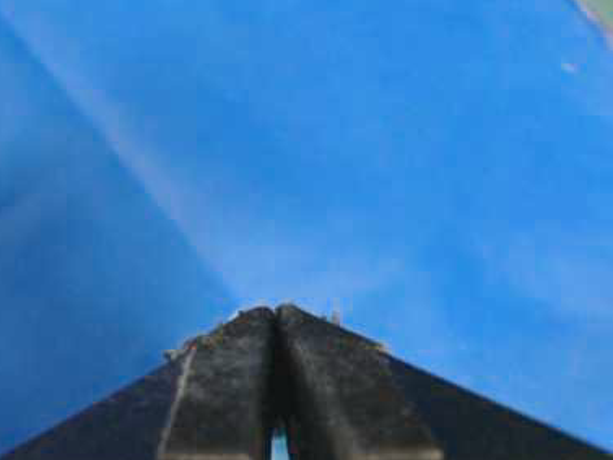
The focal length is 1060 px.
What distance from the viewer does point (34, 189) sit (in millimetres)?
327

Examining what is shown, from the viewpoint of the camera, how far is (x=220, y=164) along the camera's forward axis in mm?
342

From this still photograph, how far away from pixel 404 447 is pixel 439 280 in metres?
0.261

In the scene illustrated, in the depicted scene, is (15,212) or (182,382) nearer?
(182,382)

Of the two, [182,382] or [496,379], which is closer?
[182,382]

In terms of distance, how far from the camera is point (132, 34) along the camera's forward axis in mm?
348

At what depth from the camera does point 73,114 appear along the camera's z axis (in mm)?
337

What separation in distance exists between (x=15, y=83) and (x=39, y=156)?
1.01 inches

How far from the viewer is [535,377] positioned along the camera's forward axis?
34.8cm

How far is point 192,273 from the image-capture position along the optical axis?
331 mm

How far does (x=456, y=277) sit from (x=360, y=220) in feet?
0.121

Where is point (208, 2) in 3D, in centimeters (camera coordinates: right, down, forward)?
(-3.3, -7.6, 35.8)

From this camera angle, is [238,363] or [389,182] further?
[389,182]

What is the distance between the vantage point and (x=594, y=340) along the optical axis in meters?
0.356

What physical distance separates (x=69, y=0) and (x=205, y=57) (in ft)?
0.158

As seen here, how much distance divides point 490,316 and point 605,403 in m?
0.048

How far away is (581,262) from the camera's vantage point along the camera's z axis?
36.3 centimetres

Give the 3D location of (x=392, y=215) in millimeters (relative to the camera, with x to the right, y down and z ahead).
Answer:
(28, -5, 352)

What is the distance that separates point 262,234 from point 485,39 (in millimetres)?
109

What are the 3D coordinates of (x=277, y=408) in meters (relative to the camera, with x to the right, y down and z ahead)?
(-0.004, 0.025, 0.147)

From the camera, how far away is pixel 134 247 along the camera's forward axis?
0.329 m
